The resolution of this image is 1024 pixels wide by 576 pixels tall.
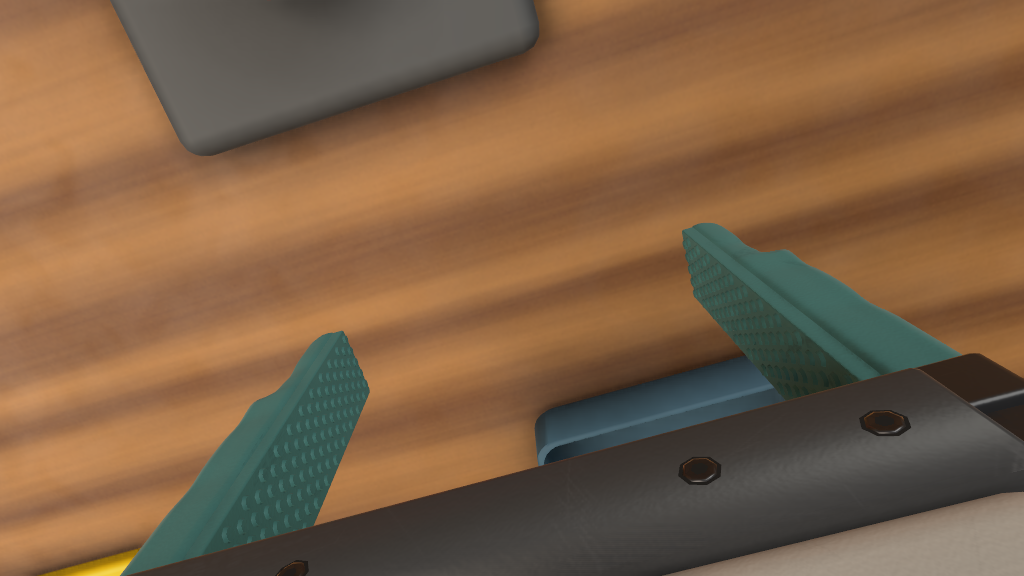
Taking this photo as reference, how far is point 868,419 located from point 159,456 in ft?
1.00

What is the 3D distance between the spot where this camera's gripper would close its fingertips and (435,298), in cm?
7.5

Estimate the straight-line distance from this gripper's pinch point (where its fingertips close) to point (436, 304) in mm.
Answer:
76

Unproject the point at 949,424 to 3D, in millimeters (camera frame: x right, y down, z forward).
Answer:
(46, 14, 61)

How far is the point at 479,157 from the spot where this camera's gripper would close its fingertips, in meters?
0.08

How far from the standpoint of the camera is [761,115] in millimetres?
227

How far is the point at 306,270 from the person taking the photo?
0.807ft

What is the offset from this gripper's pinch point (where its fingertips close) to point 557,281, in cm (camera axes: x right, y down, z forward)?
(1.8, -1.1, 6.4)

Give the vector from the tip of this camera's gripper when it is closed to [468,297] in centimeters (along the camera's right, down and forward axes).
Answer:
(-2.1, -0.4, 6.6)

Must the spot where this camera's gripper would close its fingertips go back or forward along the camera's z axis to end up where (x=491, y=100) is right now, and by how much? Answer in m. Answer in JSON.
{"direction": "forward", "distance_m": 0.038}

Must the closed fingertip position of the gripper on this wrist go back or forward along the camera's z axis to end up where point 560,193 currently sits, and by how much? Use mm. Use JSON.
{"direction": "forward", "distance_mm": 51}

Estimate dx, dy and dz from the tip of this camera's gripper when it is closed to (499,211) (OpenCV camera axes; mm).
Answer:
(-7, -40, 53)

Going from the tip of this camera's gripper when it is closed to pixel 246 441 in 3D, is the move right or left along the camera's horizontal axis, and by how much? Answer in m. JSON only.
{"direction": "left", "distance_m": 0.062}

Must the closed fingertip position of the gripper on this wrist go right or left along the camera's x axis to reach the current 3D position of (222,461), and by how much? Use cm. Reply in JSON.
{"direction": "left", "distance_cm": 6.5}

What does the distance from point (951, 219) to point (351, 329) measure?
0.26m

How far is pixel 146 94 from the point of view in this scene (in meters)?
0.22

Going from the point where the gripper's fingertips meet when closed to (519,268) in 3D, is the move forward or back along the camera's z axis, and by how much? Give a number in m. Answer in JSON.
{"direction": "forward", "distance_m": 0.062}

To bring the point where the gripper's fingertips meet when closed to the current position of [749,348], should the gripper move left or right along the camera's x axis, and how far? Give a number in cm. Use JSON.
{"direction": "right", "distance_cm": 5.6}

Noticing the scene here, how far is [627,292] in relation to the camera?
0.25 meters

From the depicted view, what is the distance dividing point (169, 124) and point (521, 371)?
6.94 inches
